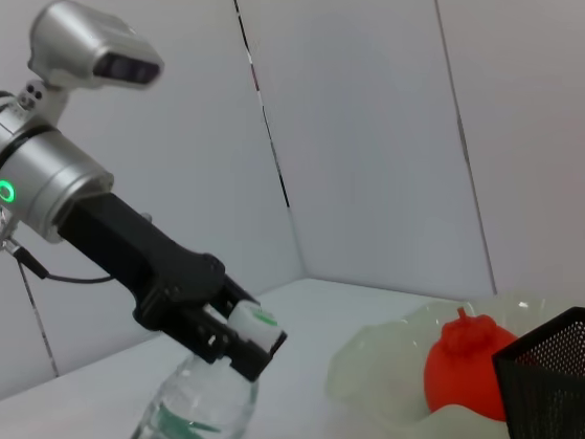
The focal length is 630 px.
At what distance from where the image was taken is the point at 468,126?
0.667 meters

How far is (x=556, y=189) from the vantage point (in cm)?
59.9

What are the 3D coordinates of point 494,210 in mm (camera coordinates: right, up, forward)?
(214, 10, 671)

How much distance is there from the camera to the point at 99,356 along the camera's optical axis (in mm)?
903

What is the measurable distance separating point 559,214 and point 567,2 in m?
0.191

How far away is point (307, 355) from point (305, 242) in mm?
339

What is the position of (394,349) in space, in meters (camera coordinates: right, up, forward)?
(0.088, -0.112, 0.547)

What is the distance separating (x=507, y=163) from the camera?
63.9 cm

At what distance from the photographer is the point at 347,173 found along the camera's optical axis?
34.28 inches

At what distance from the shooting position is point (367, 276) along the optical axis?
0.903 metres

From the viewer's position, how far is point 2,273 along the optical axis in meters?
0.843

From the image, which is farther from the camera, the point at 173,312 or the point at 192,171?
the point at 192,171

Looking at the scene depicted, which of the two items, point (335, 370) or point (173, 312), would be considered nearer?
point (173, 312)

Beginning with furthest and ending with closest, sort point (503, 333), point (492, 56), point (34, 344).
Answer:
1. point (34, 344)
2. point (492, 56)
3. point (503, 333)

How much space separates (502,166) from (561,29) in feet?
0.480

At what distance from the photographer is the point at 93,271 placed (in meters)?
0.898

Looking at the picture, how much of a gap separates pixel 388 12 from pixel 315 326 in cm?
38.3

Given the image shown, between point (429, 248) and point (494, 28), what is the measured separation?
277mm

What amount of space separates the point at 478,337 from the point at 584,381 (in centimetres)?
18.9

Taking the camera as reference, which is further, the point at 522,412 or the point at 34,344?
the point at 34,344

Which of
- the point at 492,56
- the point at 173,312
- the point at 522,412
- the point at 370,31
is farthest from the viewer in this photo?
the point at 370,31

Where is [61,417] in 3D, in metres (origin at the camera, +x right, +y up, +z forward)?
(-0.254, -0.218, 0.706)

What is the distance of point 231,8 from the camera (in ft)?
3.195
